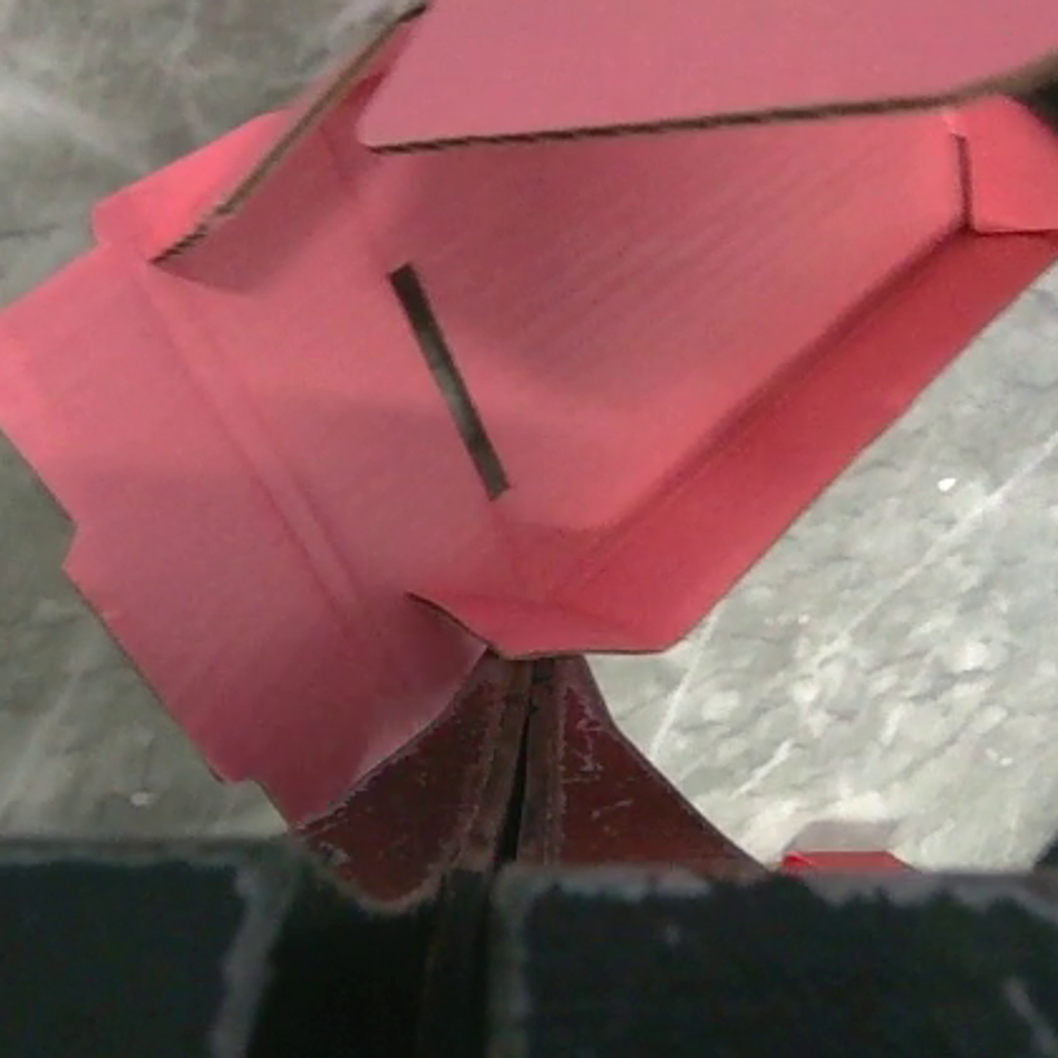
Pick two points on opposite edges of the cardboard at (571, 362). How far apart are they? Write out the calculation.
True size ≈ 8.8 cm
Endpoints: (379, 40), (714, 600)
Apparent size = sqrt((714 - 379)^2 + (600 - 40)^2) = 653 px
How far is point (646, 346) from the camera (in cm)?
17.1
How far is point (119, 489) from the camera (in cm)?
12.7
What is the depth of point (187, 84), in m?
0.126
